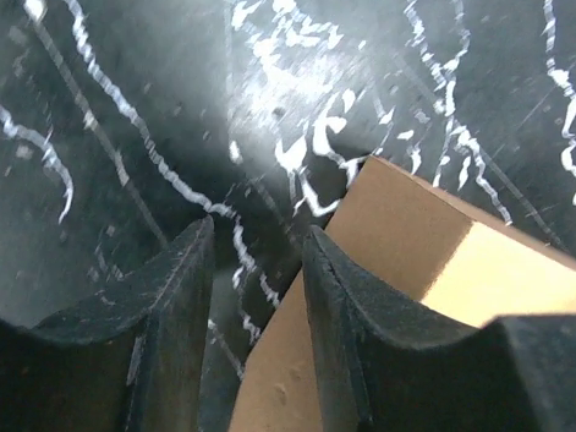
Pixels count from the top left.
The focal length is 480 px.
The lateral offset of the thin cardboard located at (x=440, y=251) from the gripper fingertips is 4.6 cm to the right.
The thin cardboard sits 11.9 cm from the camera.
